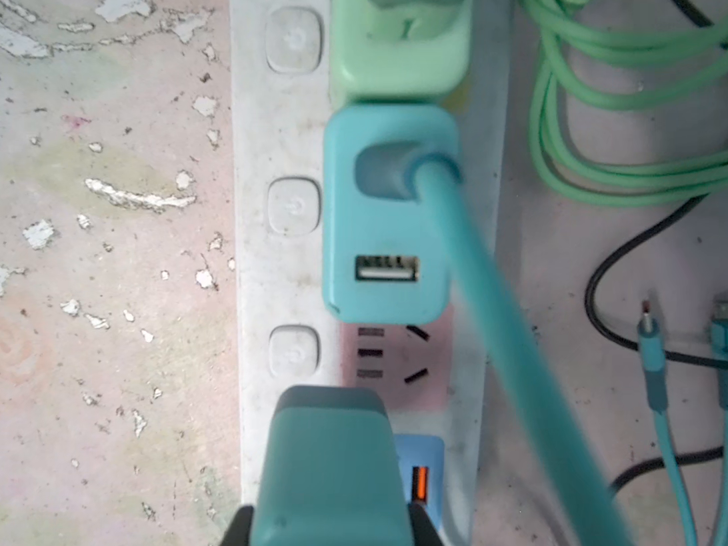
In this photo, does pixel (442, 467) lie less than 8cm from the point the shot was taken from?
Nope
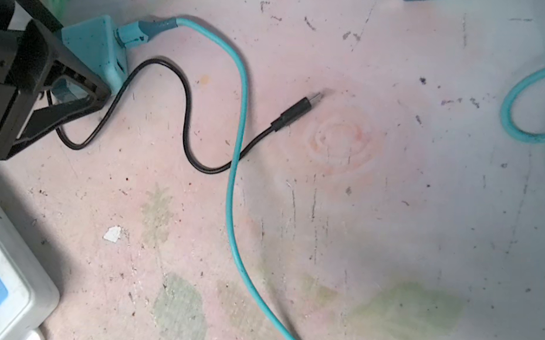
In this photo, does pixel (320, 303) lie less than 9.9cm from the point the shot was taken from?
Nope
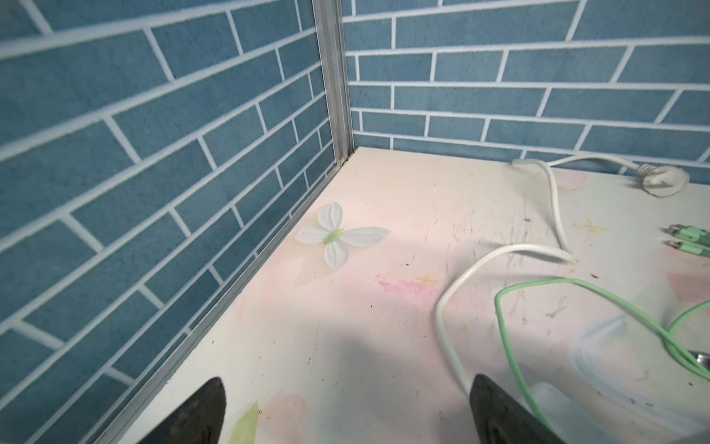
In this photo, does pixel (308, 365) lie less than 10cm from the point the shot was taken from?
Nope
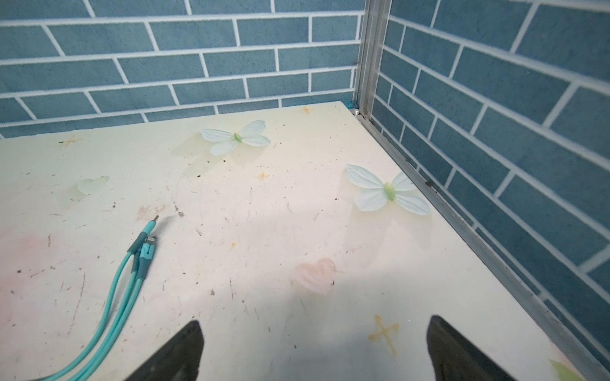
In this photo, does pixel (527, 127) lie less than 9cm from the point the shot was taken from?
Nope
